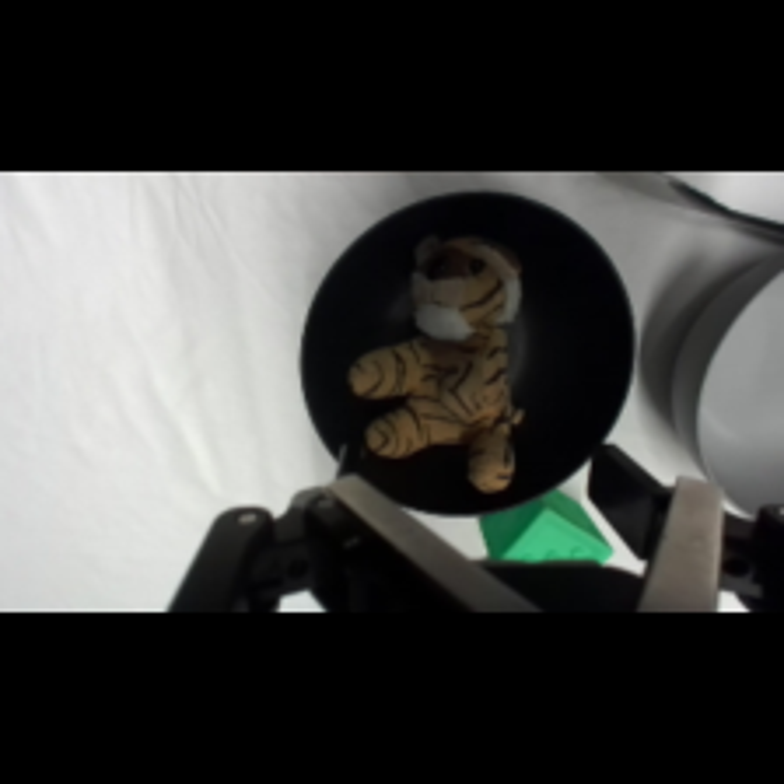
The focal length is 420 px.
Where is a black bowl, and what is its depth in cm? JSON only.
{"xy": [572, 334], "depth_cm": 25.1}
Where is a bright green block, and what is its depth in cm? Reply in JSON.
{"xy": [554, 526], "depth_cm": 26.1}
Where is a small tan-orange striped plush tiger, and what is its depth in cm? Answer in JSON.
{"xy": [453, 383], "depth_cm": 23.0}
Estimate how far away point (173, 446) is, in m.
0.302
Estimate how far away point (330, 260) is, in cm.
26.4
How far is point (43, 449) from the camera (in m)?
0.304
